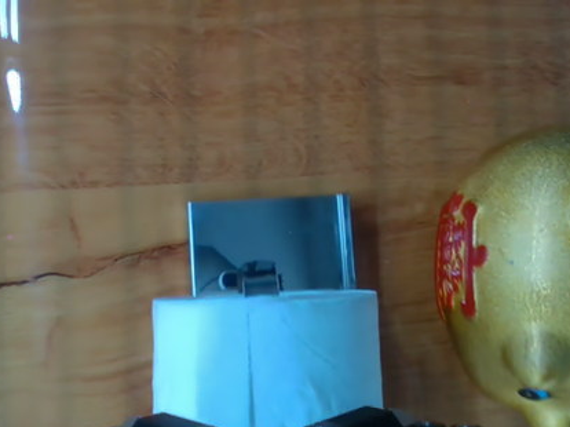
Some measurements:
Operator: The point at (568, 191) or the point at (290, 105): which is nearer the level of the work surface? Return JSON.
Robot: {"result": "point at (290, 105)"}
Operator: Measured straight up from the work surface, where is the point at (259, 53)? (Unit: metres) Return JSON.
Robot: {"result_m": 0.000}
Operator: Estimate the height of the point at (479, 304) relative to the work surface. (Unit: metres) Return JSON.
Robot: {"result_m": 0.087}
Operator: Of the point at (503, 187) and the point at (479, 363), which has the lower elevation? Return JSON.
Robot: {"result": "point at (479, 363)"}
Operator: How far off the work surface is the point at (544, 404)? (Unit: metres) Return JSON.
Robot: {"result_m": 0.073}
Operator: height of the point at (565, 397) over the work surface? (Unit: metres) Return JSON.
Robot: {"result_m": 0.086}
